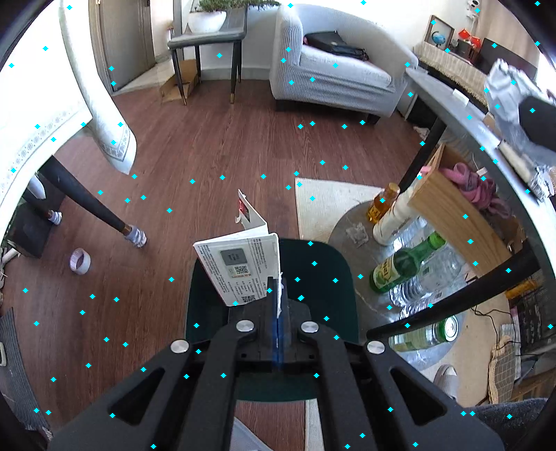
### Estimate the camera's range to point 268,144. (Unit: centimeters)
85.8

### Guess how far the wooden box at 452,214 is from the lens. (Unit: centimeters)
22.3

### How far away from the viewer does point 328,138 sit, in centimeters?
93.2

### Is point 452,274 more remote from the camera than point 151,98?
No

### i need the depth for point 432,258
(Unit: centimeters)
30.0

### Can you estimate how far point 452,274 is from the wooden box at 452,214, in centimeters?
11.7

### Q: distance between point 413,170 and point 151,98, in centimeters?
159.8

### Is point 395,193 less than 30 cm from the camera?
No

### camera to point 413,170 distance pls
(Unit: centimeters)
41.2

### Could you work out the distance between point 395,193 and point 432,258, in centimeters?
18.8

